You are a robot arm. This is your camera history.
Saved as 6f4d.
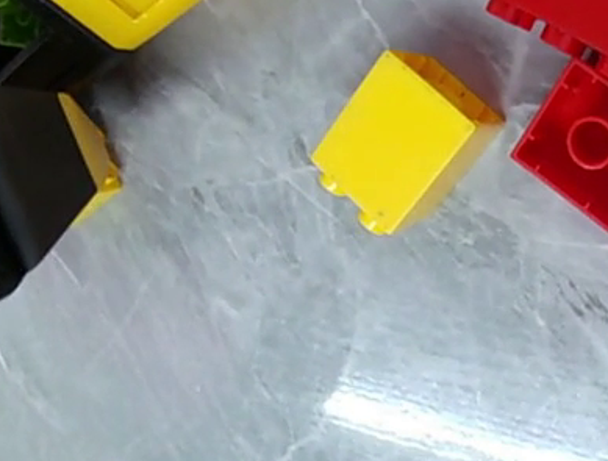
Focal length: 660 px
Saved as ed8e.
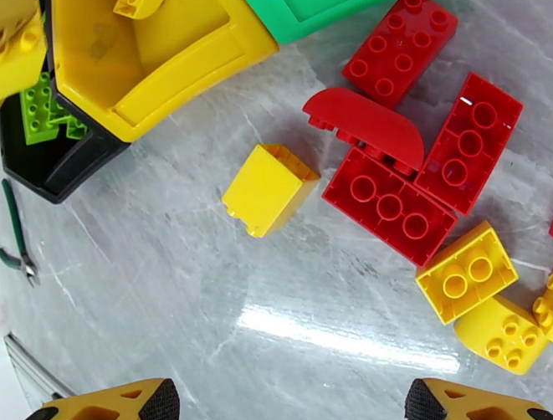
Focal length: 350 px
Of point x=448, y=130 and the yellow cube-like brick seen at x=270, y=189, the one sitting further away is the yellow cube-like brick seen at x=270, y=189.
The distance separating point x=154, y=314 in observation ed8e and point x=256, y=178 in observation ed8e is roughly seven inches.
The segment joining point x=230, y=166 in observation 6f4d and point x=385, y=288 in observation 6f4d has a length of three inches.
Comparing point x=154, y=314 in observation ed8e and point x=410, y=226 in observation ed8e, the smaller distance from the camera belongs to point x=410, y=226 in observation ed8e.
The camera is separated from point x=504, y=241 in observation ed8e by six inches.
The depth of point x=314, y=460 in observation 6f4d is ten inches.
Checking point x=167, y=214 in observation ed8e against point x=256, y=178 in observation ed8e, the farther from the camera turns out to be point x=167, y=214 in observation ed8e.
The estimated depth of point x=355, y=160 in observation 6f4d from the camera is seven inches.
